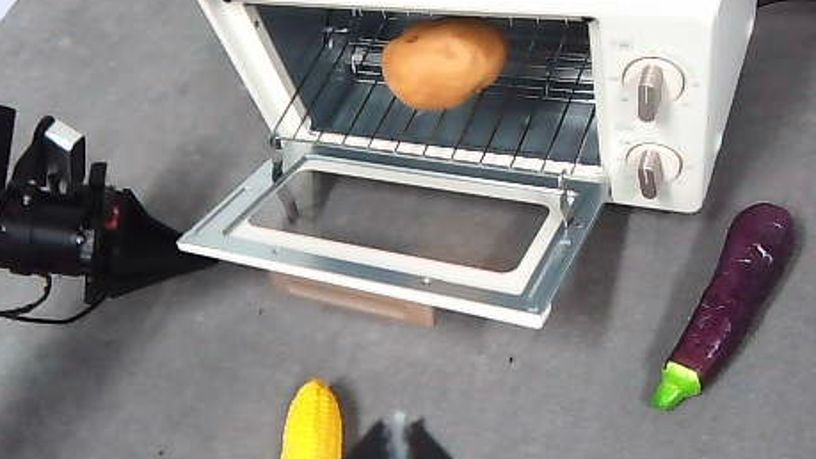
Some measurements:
Before I go further, how long is the eggplant? approximately 155 millimetres
From this vantage point, how far off is the eggplant? approximately 543 millimetres
I'd like to know the width of the eggplant. approximately 36 millimetres
Estimate the real-world distance between the orange-brown potato at pixel column 447, row 59 and the eggplant at pixel column 763, row 232. approximately 244 millimetres
